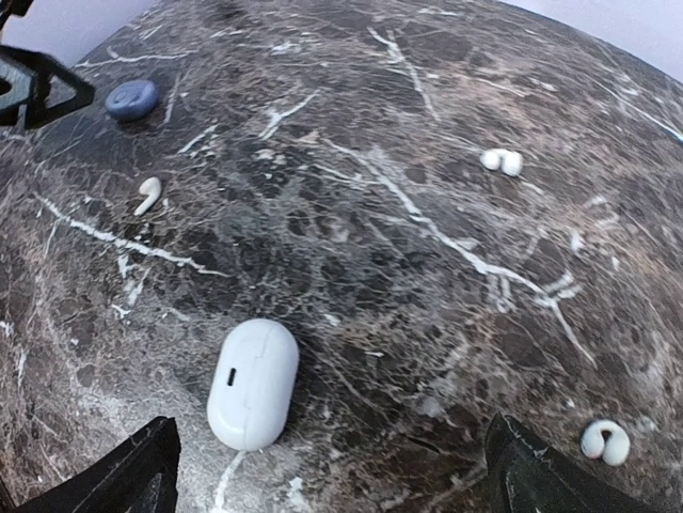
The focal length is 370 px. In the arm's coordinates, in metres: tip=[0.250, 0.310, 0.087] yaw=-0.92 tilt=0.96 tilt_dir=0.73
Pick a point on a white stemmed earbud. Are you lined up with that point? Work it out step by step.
White stemmed earbud: pixel (605, 440)
Going straight down, the gripper lands at: (350, 443)
Offset right in the picture ~ 0.134 m
Offset up in the picture ~ -0.017 m
Picture right, in the arm's axes = (cos(yaw), sin(yaw)) = (cos(-0.92), sin(-0.92)) = (0.606, -0.796)
Picture up, in the arm's axes = (-sin(yaw), cos(yaw)) = (0.796, 0.606)
Move = offset right * picture right + offset up * picture up = 0.134 * (0.606, -0.796) + (-0.017) * (0.796, 0.606) = (0.068, -0.117) m
New position = tip + move = (0.250, 0.310) + (0.068, -0.117) = (0.318, 0.193) m
Distance to move = sqrt(0.068**2 + (-0.117)**2) = 0.135 m
Lined up (within 0.02 m)? 0.135 >= 0.02, so no
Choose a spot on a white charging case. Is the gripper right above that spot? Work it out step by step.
White charging case: pixel (250, 395)
Going straight down, the gripper lands at: (350, 443)
Offset right in the picture ~ -0.044 m
Offset up in the picture ~ 0.021 m
Picture right, in the arm's axes = (cos(yaw), sin(yaw)) = (cos(-0.92), sin(-0.92)) = (0.606, -0.796)
Picture up, in the arm's axes = (-sin(yaw), cos(yaw)) = (0.796, 0.606)
Move = offset right * picture right + offset up * picture up = -0.044 * (0.606, -0.796) + 0.021 * (0.796, 0.606) = (-0.010, 0.048) m
New position = tip + move = (0.250, 0.310) + (-0.010, 0.048) = (0.240, 0.358) m
Distance to move = sqrt((-0.010)**2 + 0.048**2) = 0.049 m
Lined up (within 0.02 m)? 0.049 >= 0.02, so no
